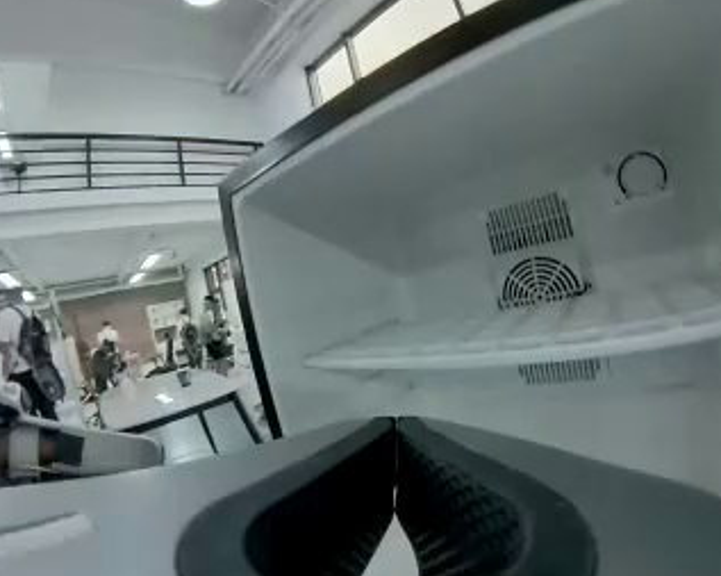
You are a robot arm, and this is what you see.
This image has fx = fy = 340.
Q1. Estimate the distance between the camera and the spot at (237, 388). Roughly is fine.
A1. 1.67 m

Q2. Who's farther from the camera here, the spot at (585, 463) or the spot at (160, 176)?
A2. the spot at (160, 176)

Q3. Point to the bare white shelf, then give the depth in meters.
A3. (574, 333), 0.18 m

